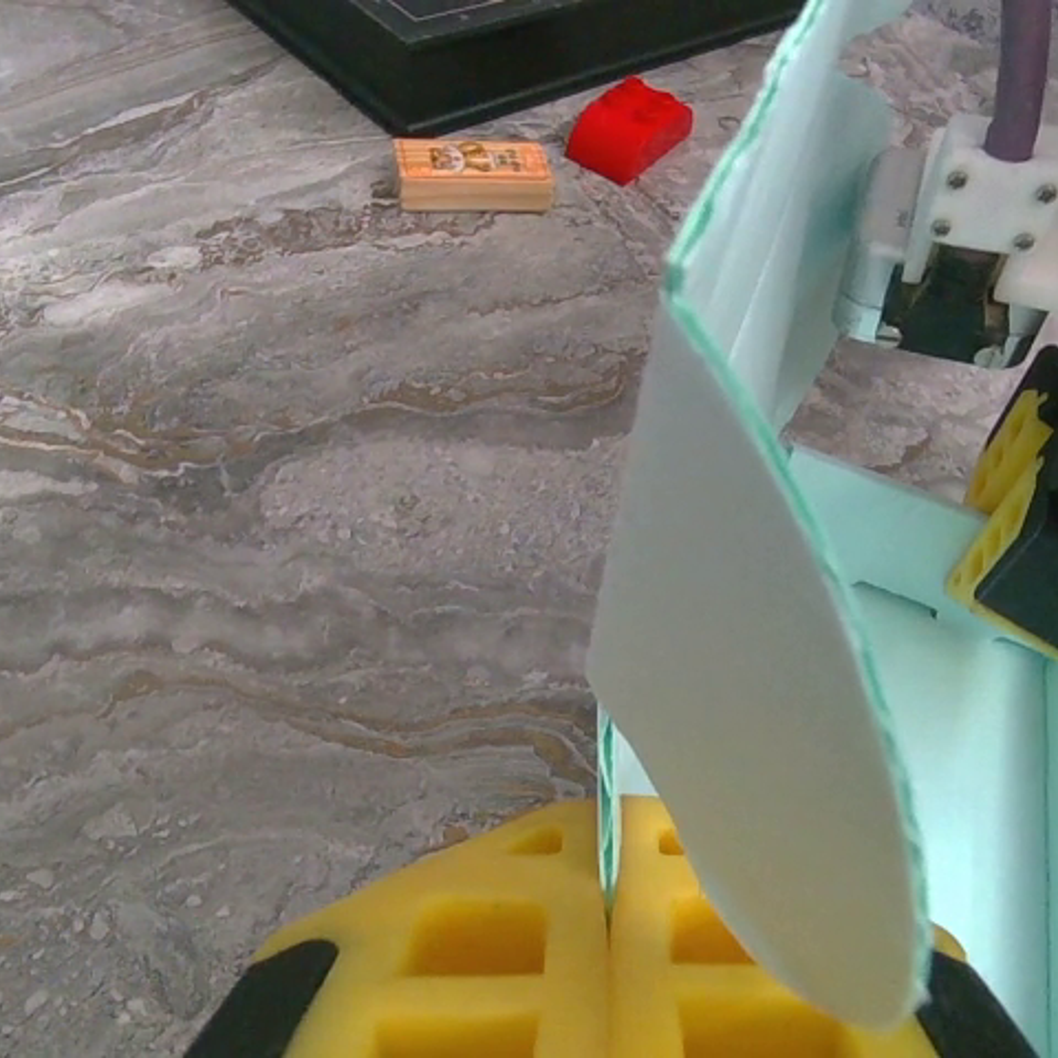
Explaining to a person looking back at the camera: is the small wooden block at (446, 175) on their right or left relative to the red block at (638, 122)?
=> right
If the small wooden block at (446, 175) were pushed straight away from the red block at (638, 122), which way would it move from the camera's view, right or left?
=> left
